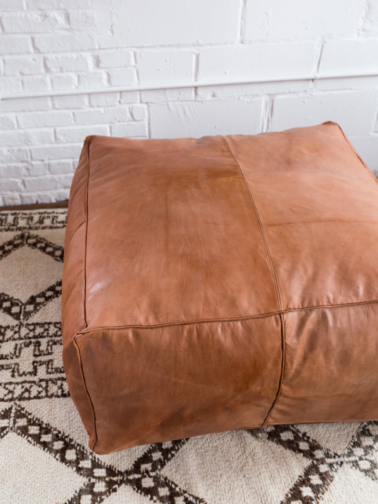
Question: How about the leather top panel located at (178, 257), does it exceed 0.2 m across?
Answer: yes

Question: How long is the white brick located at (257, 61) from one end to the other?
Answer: 0.40 m

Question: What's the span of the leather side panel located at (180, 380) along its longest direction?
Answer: 0.41 m

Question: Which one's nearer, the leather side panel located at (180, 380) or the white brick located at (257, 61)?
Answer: the leather side panel

